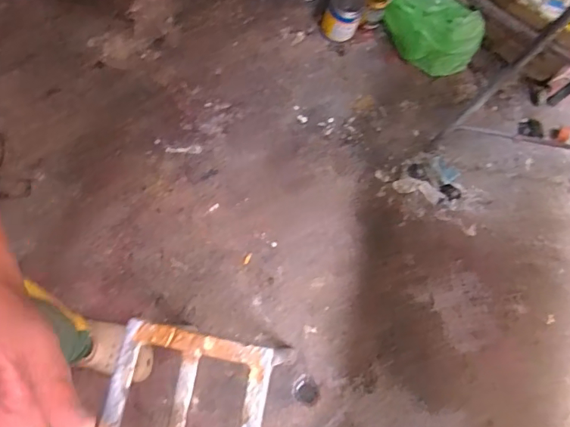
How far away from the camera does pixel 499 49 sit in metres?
1.359

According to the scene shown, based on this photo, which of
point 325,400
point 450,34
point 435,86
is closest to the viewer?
point 325,400

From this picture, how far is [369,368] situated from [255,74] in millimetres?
880

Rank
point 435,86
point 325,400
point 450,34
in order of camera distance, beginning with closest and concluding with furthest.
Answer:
point 325,400 < point 450,34 < point 435,86

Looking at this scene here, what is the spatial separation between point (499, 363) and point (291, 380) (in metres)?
0.526

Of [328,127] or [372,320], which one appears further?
[328,127]

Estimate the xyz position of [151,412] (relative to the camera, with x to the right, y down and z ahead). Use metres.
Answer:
(-0.329, 0.487, 1.135)

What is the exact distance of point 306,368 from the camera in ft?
3.841

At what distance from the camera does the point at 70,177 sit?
1.274 meters

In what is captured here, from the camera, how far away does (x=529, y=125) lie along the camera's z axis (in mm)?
1375

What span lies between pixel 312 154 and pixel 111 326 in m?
0.711

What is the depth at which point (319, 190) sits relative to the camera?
129.7 centimetres

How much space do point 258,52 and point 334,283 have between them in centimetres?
72.9

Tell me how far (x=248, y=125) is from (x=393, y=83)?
46.4 cm

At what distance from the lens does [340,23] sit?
134.0 centimetres

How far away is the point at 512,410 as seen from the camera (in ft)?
3.879

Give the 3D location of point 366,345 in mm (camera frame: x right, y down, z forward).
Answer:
(206, 333, 1197)

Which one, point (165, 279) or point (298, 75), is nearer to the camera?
point (165, 279)

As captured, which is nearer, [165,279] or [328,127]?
[165,279]

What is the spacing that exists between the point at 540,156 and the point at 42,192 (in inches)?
55.36

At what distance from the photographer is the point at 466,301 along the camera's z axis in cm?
123.3

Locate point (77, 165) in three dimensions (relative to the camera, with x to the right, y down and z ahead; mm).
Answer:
(-590, -136, 1281)

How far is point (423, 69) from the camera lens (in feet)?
4.664
